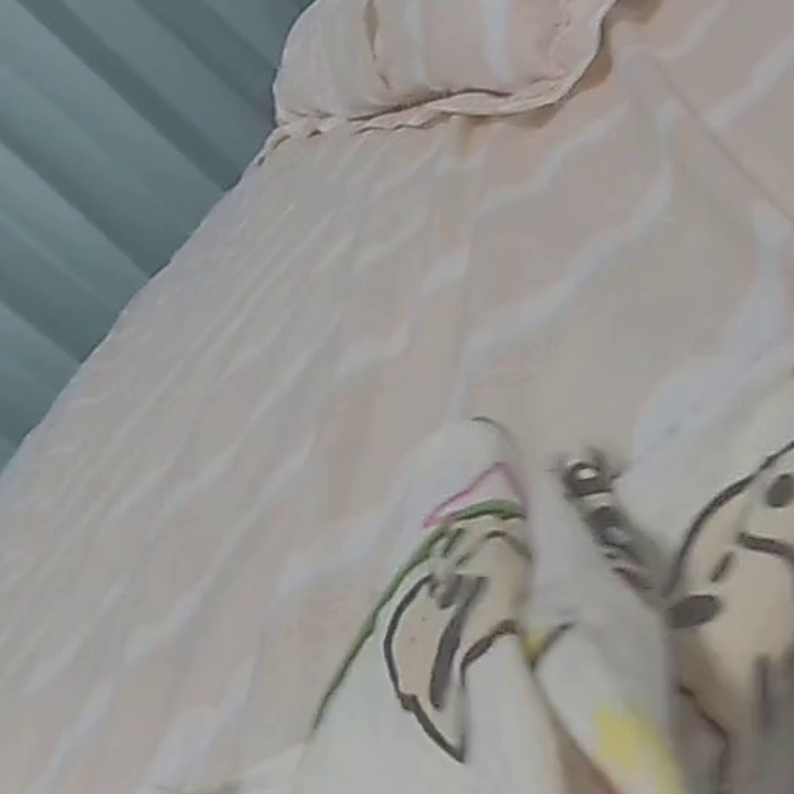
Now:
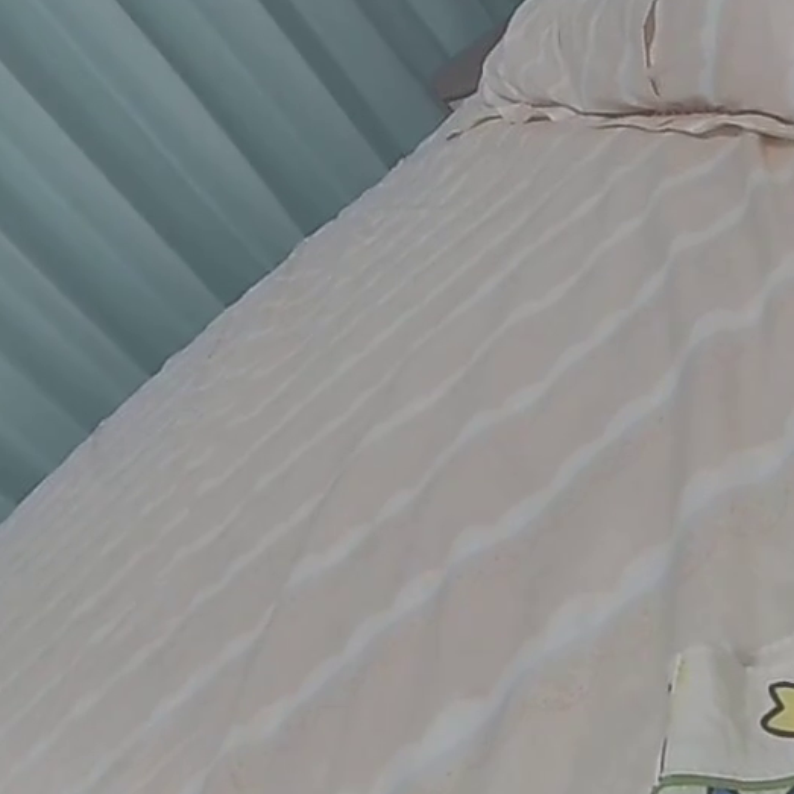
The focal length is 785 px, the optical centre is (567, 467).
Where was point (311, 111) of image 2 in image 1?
[146, 156]
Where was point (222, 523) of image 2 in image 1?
[13, 622]
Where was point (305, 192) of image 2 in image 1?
[153, 240]
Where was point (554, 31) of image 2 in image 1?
[322, 36]
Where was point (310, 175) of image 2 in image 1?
[158, 222]
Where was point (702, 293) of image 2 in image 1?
[366, 319]
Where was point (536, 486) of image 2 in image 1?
[195, 574]
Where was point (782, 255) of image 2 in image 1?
[442, 259]
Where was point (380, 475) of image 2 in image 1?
[107, 565]
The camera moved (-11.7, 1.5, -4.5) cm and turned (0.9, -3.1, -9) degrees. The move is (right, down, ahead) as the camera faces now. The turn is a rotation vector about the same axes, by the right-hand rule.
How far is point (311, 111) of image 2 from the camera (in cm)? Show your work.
In image 1: (146, 156)
Lens distortion: too large to triangulate
Depth by eye ≈ 133.6 cm
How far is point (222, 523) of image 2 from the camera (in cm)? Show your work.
In image 1: (13, 622)
Lens distortion: too large to triangulate
Depth by eye ≈ 51.3 cm
